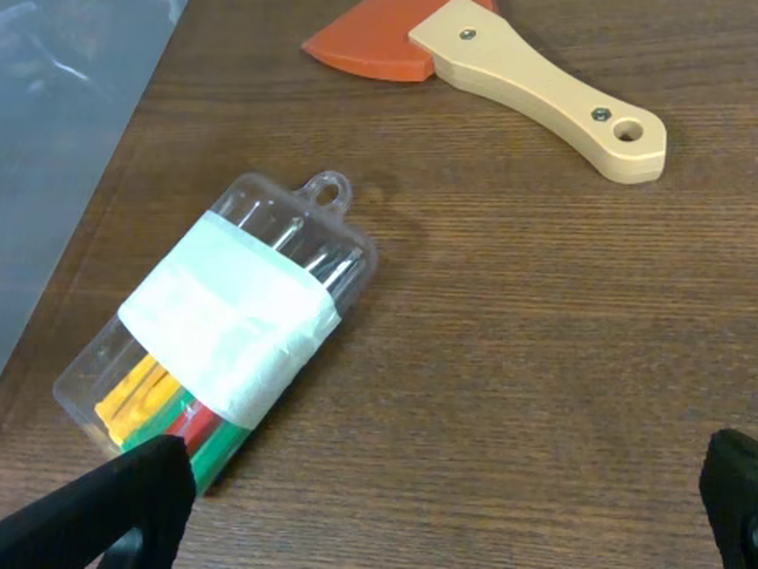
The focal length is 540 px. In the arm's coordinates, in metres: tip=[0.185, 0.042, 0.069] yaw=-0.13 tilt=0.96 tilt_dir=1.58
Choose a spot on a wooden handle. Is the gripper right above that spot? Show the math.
Wooden handle: pixel (491, 65)
Going straight down, the gripper lands at: (495, 502)
Offset right in the picture ~ 0.005 m
Offset up in the picture ~ 0.169 m
Picture right, in the arm's axes = (cos(yaw), sin(yaw)) = (cos(-0.13), sin(-0.13)) = (0.992, -0.130)
Picture up, in the arm's axes = (-sin(yaw), cos(yaw)) = (0.130, 0.992)
Move = offset right * picture right + offset up * picture up = 0.005 * (0.992, -0.130) + 0.169 * (0.130, 0.992) = (0.027, 0.167) m
Goal = tip + move = (0.185, 0.042) + (0.027, 0.167) = (0.212, 0.209) m
Length of the move = sqrt(0.027**2 + 0.167**2) = 0.169 m
Lined up (within 0.02 m)? 0.169 >= 0.02, so no
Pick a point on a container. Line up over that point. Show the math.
Container: pixel (186, 369)
Going straight down, the gripper lands at: (495, 502)
Offset right in the picture ~ -0.098 m
Offset up in the picture ~ 0.039 m
Picture right, in the arm's axes = (cos(yaw), sin(yaw)) = (cos(-0.13), sin(-0.13)) = (0.992, -0.130)
Picture up, in the arm's axes = (-sin(yaw), cos(yaw)) = (0.130, 0.992)
Move = offset right * picture right + offset up * picture up = -0.098 * (0.992, -0.130) + 0.039 * (0.130, 0.992) = (-0.092, 0.051) m
Goal = tip + move = (0.185, 0.042) + (-0.092, 0.051) = (0.093, 0.093) m
Length of the move = sqrt((-0.092)**2 + 0.051**2) = 0.105 m
Lined up already (within 0.02 m)? 0.105 >= 0.02, so no
